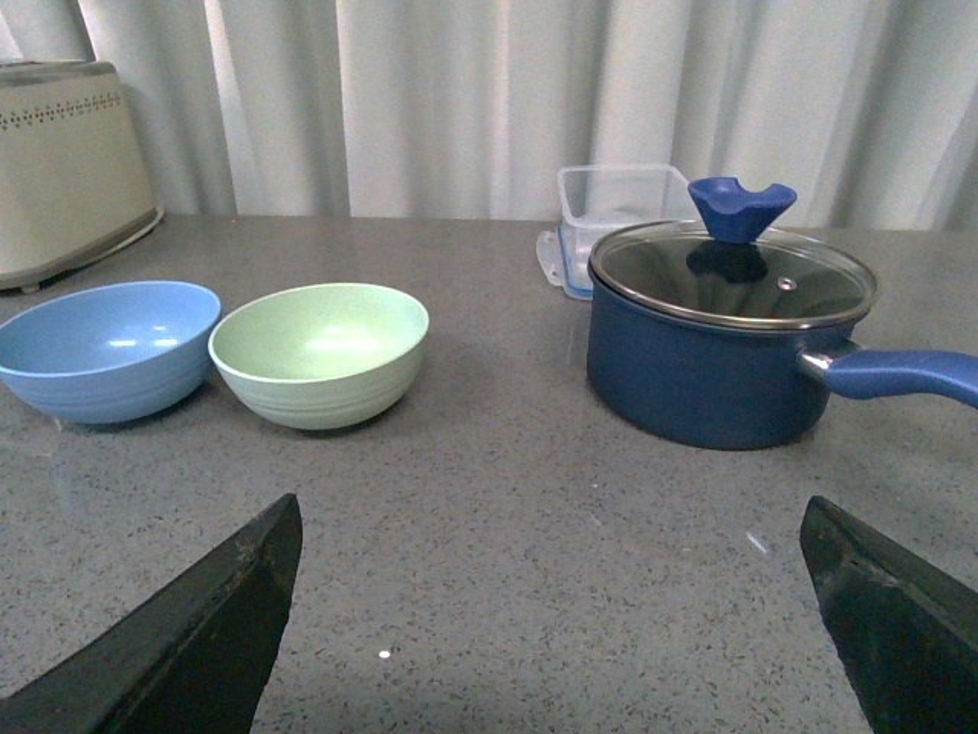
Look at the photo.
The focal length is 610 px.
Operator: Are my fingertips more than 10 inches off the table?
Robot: no
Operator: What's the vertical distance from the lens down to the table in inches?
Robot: 9.0
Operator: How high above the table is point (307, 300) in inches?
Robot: 1.9
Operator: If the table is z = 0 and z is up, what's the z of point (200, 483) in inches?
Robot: 0.0
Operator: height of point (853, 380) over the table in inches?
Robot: 2.8
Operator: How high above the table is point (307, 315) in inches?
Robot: 1.5
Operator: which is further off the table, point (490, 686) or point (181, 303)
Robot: point (181, 303)
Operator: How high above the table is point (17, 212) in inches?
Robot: 2.9
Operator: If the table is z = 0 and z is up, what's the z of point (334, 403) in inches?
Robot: 1.5
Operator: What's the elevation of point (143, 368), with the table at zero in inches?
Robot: 2.0
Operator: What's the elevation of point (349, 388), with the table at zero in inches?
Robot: 1.9
